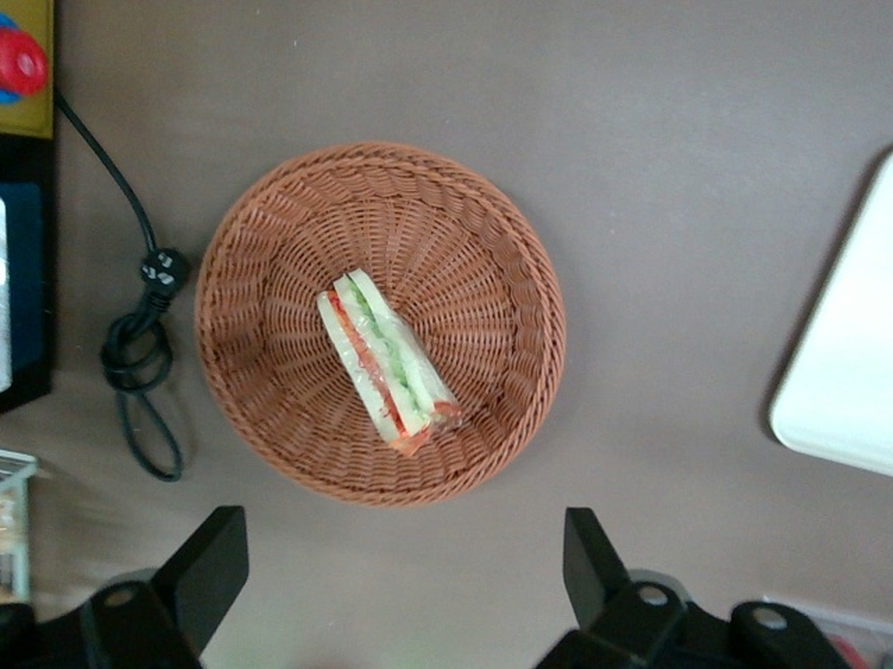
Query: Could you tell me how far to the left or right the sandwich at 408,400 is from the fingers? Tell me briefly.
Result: Maybe 1.5 cm left.
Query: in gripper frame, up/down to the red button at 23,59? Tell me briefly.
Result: Estimate: 20.9 cm up.
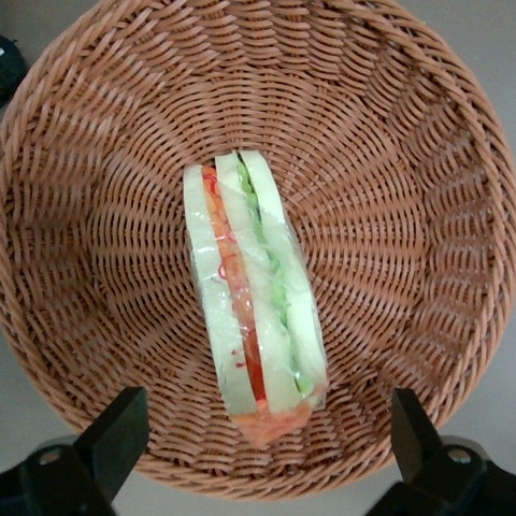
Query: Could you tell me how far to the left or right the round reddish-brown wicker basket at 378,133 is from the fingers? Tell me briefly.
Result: Maybe 5.9 cm right.
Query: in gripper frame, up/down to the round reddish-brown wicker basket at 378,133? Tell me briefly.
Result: Estimate: 11.5 cm up.
